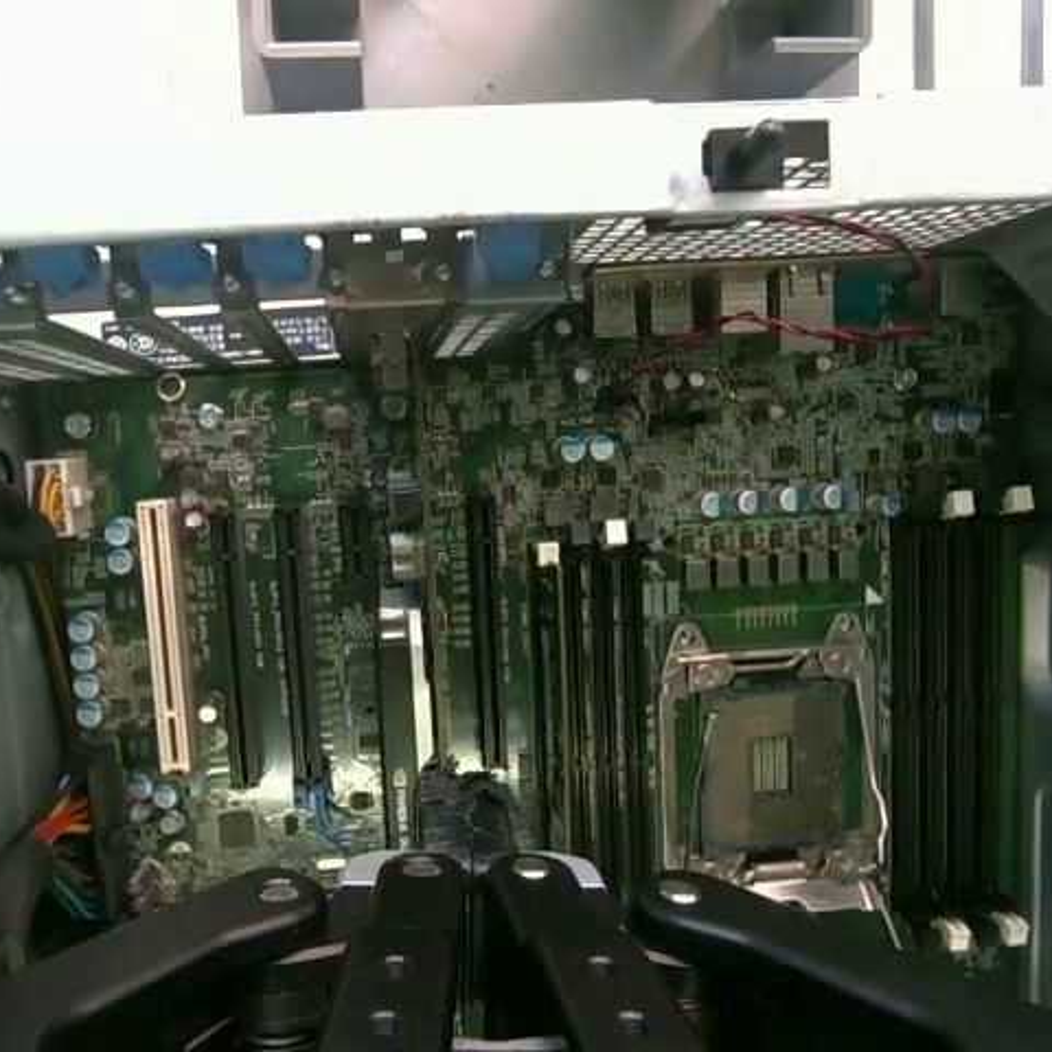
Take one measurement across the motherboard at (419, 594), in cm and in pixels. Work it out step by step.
Physical size ≈ 31.9 cm
Edge pixels: (64, 570), (1006, 634)
Size in the image = √((1006 − 64)² + (634 − 570)²) = 944 px
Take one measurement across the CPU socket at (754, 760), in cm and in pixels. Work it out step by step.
Physical size ≈ 7.6 cm
Edge pixels: (660, 760), (875, 760)
Size in the image = 875 − 660 = 215 px
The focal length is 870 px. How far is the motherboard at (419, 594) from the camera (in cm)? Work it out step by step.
Depth = focal length × physical size / size in the image = 870 × 31.9 / 944 = 29.4 cm
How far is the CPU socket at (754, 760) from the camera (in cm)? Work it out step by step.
Depth = focal length × physical size / size in the image = 870 × 7.6 / 215 = 30.8 cm
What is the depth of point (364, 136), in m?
0.13
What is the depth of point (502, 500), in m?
0.28
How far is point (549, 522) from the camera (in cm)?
28.1
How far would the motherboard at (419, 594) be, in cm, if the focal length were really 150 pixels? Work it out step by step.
Depth = focal length × physical size / size in the image = 150 × 31.9 / 944 = 5.1 cm
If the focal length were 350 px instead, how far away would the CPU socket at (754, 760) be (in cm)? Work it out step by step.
Depth = focal length × physical size / size in the image = 350 × 7.6 / 215 = 12.4 cm
